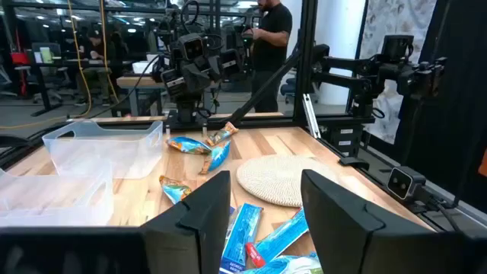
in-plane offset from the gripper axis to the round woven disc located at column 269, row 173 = 37 millimetres to the right, then 178 millimetres down
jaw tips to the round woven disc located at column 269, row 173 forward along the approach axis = 345 millimetres
